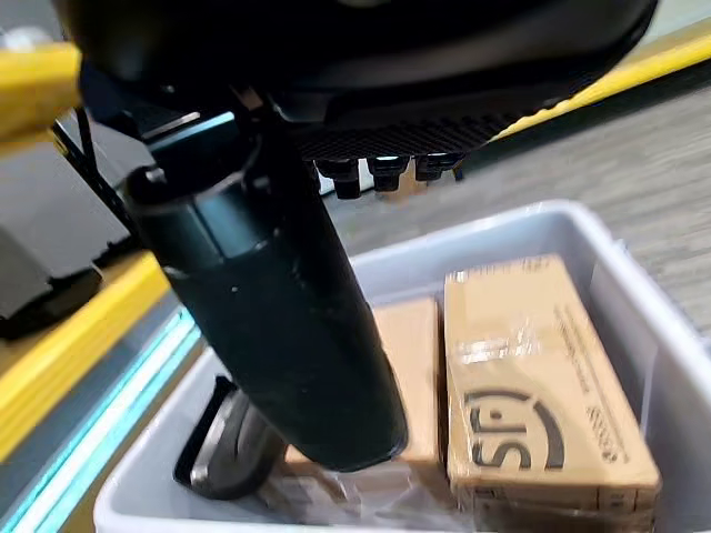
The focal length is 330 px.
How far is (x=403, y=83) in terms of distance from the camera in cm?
5.1

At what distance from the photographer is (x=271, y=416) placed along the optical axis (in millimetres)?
81

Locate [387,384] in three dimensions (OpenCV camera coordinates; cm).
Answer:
(0.9, 3.0, 9.0)

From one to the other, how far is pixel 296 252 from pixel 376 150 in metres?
0.03

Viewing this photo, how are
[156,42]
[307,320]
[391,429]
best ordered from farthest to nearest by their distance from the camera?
[391,429]
[307,320]
[156,42]

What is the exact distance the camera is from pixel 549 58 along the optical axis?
0.155 ft

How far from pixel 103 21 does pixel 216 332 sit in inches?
1.94

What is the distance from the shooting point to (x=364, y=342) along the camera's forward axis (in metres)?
0.08

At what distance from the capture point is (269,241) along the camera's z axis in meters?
0.06

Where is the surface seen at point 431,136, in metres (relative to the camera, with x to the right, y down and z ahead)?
(0.016, -0.028, 0.069)

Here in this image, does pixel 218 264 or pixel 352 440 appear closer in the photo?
pixel 218 264

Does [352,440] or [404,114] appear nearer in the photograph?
[404,114]

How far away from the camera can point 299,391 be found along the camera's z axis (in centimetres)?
7.6

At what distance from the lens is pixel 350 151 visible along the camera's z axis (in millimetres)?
75

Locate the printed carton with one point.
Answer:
(533,366)

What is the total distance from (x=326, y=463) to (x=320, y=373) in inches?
1.33

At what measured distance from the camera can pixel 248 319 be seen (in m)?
0.06
